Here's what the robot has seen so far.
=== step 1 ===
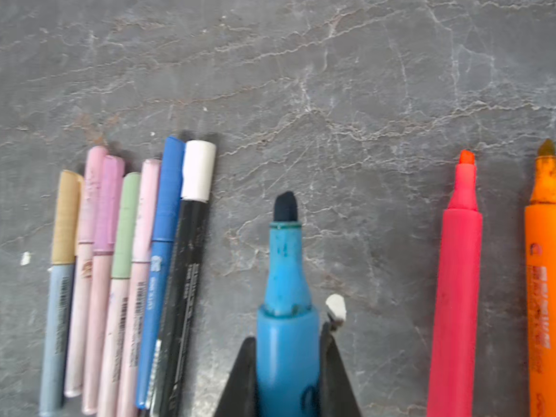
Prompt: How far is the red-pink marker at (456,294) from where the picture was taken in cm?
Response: 13.0cm

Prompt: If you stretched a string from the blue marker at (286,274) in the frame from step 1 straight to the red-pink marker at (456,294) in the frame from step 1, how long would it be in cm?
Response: 9.0cm

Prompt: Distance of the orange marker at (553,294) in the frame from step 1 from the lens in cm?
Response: 11.9cm

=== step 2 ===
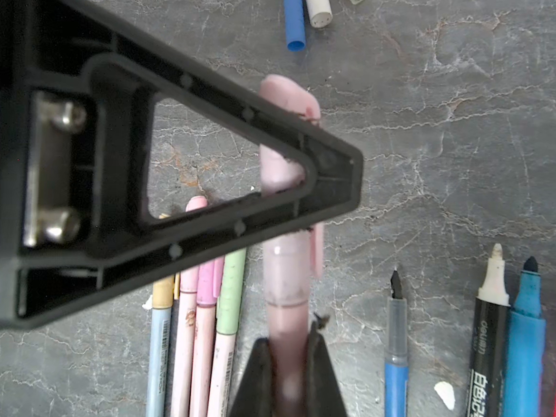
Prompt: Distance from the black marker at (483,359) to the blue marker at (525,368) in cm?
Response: 1.7cm

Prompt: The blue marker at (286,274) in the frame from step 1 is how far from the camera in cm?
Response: 7.4cm

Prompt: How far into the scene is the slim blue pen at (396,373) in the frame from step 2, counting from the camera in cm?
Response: 17.3cm

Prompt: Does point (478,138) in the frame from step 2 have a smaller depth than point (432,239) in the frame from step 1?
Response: no

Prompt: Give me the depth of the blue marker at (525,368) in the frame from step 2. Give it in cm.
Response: 15.4cm

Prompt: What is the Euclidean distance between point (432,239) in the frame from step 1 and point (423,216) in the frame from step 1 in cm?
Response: 1.0cm

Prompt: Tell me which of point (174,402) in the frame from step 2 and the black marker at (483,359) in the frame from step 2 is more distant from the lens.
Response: point (174,402) in the frame from step 2

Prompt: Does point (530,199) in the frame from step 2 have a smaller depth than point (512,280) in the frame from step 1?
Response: no

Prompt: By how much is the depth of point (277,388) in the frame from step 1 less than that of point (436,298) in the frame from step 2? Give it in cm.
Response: 10.9cm

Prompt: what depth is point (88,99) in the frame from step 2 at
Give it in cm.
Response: 6.6cm

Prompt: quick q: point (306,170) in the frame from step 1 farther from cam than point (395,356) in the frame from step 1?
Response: yes

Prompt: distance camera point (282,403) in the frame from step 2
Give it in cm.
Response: 8.8cm

